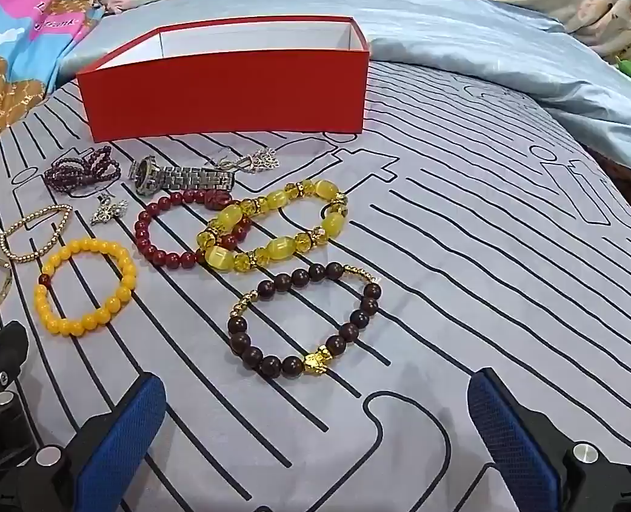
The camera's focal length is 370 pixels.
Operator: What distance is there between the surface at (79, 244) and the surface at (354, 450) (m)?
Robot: approximately 0.175 m
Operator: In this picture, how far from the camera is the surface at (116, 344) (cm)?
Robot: approximately 14.4 cm
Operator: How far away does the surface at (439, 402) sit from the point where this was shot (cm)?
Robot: approximately 12.9 cm
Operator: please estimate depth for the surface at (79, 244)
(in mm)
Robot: approximately 181 mm
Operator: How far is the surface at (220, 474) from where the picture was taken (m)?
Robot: approximately 0.108 m
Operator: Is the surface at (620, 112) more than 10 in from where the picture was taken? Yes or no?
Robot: yes
